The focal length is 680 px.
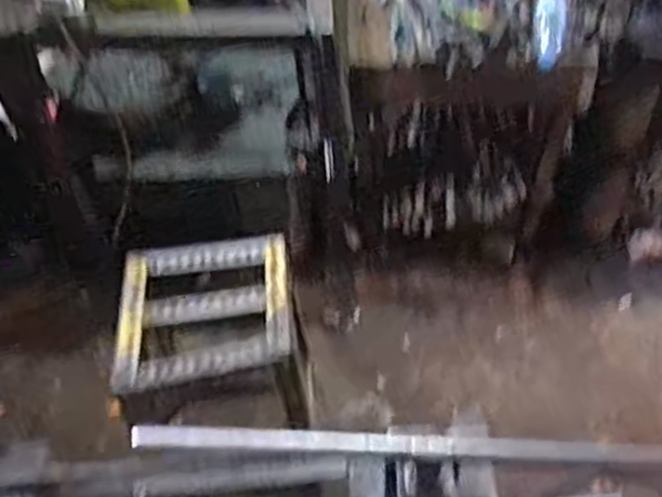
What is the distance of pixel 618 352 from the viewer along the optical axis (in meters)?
1.551

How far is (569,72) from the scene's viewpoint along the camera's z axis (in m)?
1.430

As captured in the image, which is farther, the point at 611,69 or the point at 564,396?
the point at 564,396

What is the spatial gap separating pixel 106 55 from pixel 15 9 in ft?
0.758

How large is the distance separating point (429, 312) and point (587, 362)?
41.0cm

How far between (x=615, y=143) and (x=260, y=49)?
0.923m

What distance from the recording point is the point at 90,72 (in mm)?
1615

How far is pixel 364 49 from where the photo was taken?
55.68 inches

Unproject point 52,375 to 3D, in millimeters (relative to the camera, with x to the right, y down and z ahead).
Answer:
(-627, 296, 1688)

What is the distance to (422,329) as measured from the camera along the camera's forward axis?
5.480ft

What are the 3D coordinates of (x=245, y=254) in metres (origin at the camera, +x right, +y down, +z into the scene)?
(-0.135, 0.012, 1.171)

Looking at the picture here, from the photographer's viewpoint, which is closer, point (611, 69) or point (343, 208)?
point (611, 69)

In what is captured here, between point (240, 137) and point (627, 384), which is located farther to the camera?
point (240, 137)

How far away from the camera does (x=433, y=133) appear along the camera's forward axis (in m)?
1.556

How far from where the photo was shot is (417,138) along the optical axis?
61.91 inches

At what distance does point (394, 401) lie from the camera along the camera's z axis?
1.660m

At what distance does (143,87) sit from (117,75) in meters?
0.056

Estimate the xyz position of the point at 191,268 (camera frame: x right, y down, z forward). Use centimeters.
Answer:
(-22.0, 3.5, 117.3)

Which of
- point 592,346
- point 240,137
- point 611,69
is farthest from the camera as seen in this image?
point 240,137

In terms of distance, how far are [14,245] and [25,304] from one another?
14.6cm

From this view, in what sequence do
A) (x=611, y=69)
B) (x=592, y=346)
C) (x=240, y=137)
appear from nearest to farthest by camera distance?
(x=611, y=69)
(x=592, y=346)
(x=240, y=137)

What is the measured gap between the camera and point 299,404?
3.400 feet

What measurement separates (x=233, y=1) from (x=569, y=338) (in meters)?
1.270
